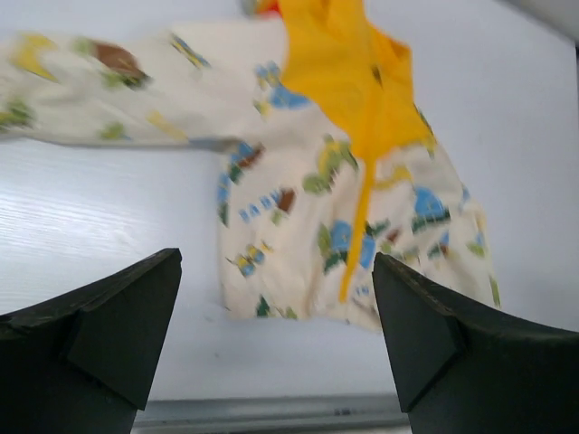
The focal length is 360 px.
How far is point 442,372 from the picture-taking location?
0.267 ft

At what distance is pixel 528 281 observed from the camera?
1.987ft

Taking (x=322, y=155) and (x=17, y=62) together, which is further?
(x=322, y=155)

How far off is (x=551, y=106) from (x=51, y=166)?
85.0 centimetres

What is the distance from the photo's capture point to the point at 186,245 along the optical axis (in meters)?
0.383

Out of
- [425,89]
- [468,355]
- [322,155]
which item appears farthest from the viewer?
[425,89]

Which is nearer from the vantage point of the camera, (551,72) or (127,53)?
(127,53)

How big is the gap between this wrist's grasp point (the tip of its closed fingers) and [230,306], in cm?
23.0

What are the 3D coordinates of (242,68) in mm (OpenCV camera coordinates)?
(-51, -165, 383)

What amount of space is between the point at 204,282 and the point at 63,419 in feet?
1.024

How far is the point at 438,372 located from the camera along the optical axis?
3.31 inches

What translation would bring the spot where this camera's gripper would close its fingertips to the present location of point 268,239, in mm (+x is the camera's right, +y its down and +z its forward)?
(-18, 4, 250)

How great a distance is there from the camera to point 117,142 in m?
0.349

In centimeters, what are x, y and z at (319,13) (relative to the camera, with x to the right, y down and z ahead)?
(3.6, -24.8, 42.2)

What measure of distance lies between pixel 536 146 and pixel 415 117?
358 millimetres

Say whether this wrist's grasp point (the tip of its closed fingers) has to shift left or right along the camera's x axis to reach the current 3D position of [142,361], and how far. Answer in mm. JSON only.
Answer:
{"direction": "left", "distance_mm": 41}

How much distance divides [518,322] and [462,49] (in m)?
0.674

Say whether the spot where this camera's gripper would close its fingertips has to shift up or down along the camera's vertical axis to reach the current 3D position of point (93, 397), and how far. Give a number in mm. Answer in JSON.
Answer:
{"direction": "down", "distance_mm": 27}

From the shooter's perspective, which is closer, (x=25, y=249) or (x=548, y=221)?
(x=25, y=249)

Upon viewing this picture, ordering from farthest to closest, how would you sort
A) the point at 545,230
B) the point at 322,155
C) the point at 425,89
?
the point at 545,230 > the point at 425,89 > the point at 322,155

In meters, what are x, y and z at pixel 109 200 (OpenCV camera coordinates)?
(-0.182, -0.020, 0.358)

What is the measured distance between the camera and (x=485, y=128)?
609mm

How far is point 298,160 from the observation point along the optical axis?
421mm

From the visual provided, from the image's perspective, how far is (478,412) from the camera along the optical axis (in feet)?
0.231

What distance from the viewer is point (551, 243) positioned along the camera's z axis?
0.644 metres

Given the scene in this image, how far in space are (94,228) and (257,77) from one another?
0.231m

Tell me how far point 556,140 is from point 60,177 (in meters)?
0.834
